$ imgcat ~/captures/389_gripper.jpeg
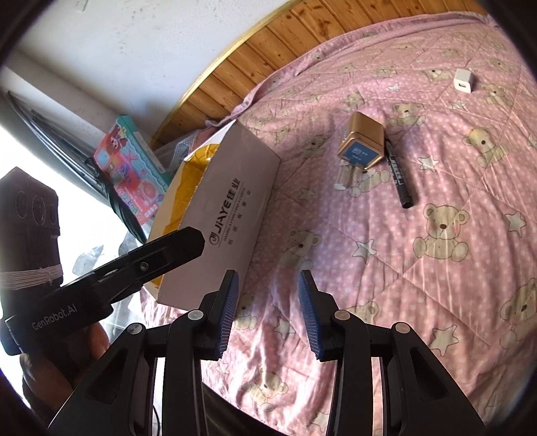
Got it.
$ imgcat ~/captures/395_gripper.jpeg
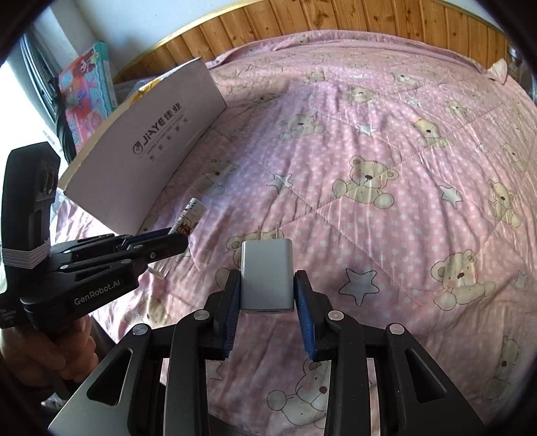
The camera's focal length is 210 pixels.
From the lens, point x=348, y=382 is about 0.043 m away.
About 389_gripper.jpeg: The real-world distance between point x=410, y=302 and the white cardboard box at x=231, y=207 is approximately 0.257 m.
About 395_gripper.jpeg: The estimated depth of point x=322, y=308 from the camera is 0.084 m.
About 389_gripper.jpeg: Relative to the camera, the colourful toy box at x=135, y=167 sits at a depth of 0.783 m.
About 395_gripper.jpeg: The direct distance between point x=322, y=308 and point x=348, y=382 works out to 0.042 m.
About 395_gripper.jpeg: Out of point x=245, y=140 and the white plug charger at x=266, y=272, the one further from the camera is point x=245, y=140.
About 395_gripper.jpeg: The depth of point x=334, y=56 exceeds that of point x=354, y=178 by 0.202 m.
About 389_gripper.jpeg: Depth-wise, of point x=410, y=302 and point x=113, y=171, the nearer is point x=410, y=302.
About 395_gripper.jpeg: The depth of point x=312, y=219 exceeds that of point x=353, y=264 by 0.032 m.
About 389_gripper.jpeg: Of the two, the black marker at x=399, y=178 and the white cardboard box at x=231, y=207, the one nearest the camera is the black marker.
